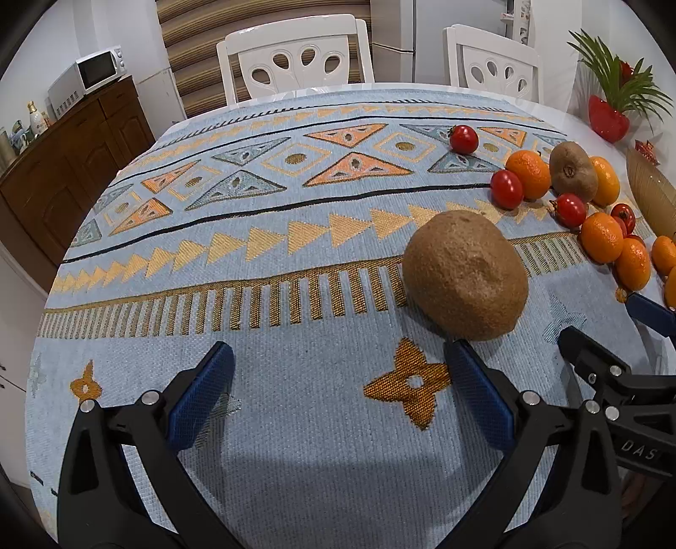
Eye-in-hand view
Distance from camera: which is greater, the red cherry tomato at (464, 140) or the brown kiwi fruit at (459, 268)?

the red cherry tomato

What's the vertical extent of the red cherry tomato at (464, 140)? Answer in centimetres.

2.5 cm

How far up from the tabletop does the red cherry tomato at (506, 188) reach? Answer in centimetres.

2.4 cm

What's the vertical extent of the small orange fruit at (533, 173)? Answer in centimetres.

3.6 cm

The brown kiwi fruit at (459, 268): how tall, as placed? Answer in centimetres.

4.7 cm

